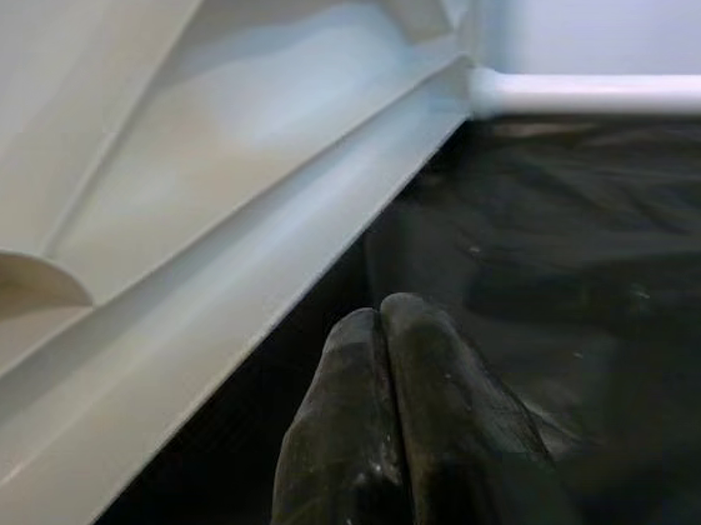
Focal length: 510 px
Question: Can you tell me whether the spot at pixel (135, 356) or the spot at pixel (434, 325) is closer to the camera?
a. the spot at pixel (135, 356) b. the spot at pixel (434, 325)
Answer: b

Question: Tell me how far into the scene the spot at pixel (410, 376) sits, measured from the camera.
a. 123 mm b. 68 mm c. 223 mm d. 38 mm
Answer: b

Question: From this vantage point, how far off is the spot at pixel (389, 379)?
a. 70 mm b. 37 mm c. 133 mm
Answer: a

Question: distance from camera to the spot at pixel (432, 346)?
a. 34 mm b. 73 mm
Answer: b

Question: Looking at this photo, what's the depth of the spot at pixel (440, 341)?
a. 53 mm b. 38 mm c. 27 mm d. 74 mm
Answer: d

